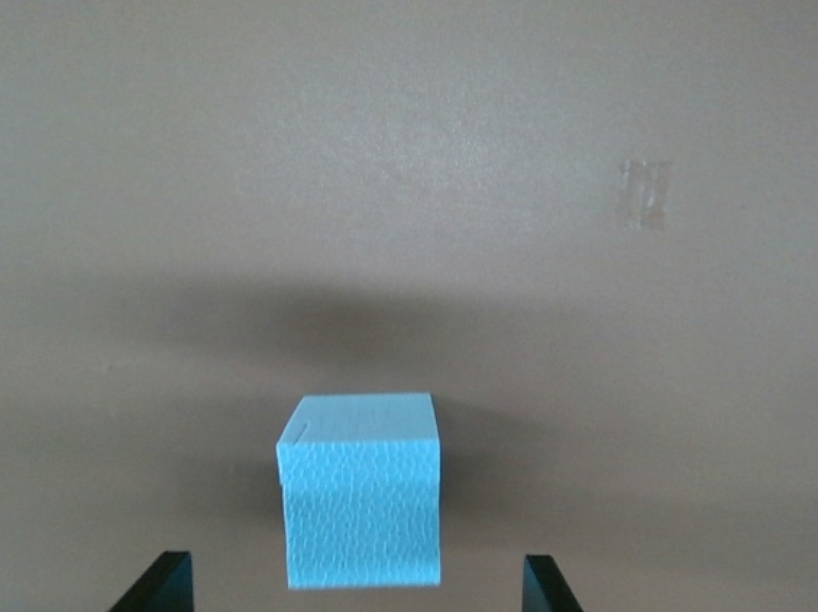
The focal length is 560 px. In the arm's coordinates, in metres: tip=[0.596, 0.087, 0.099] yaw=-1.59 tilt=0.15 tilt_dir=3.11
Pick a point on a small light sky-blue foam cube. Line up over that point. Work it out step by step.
Small light sky-blue foam cube: pixel (356, 455)
Spot straight below the gripper: (367, 492)
Offset right in the image ≈ -0.003 m
Offset up in the image ≈ 0.015 m
Image right, in the arm's axes = (cos(yaw), sin(yaw)) = (cos(-1.59), sin(-1.59)) = (-0.019, -1.000)
Image up, in the arm's axes = (-sin(yaw), cos(yaw)) = (1.000, -0.019)
Move = offset right * image right + offset up * image up = -0.003 * (-0.019, -1.000) + 0.015 * (1.000, -0.019) = (0.015, 0.003) m
Target = tip + move = (0.596, 0.087) + (0.015, 0.003) = (0.611, 0.090) m
Distance to move = sqrt(0.015^2 + 0.003^2) = 0.015 m
Lined up before the move (within 0.02 m)? 0.015 < 0.02, so yes
